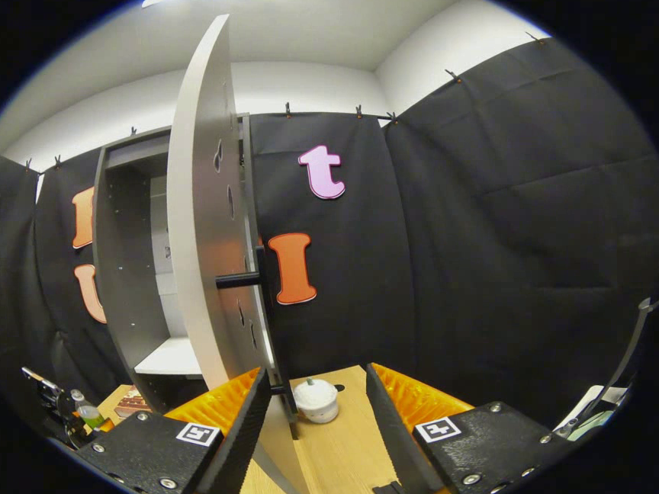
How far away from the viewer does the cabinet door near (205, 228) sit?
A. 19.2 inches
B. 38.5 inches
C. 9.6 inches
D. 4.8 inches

D

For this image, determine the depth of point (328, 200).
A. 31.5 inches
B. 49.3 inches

A

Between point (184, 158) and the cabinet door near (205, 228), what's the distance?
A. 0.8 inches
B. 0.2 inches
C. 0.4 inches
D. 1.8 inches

D

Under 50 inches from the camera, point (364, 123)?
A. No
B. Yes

B

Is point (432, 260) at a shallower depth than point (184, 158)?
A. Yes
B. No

B

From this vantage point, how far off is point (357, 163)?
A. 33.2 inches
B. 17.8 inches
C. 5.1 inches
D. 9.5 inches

A

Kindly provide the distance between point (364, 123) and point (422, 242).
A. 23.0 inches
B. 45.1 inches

A

